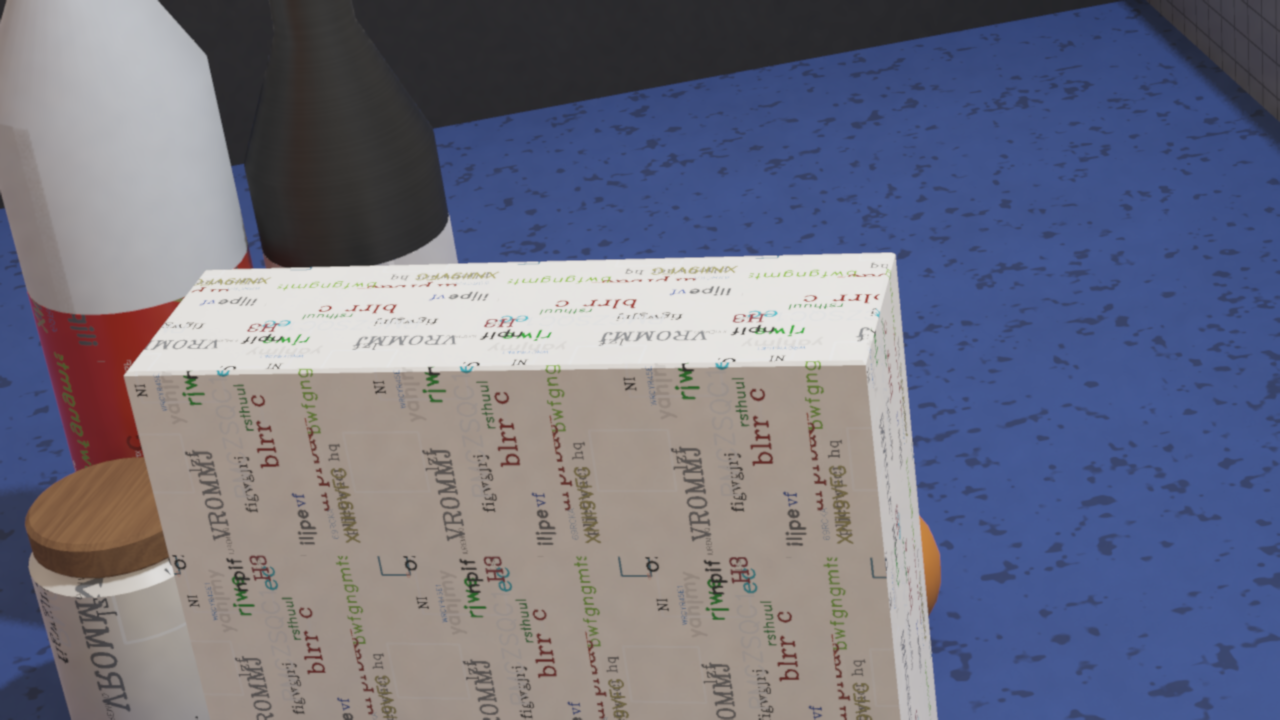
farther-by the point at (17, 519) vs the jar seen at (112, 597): 22.6 centimetres.
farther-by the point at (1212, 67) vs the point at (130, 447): 44.6 centimetres.
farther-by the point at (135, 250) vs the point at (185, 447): 35.0 centimetres.
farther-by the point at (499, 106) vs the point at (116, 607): 58.0 centimetres.
